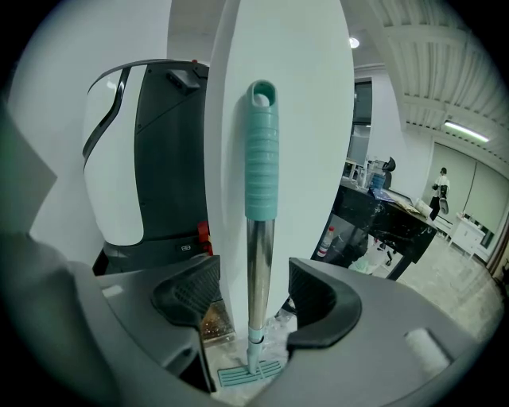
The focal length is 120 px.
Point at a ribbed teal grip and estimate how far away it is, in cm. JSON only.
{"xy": [262, 139], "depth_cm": 6.3}
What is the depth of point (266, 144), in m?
0.064
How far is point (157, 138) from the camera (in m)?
0.345
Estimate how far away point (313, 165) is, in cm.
13.4
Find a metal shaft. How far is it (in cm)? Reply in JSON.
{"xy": [260, 230], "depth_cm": 7.5}
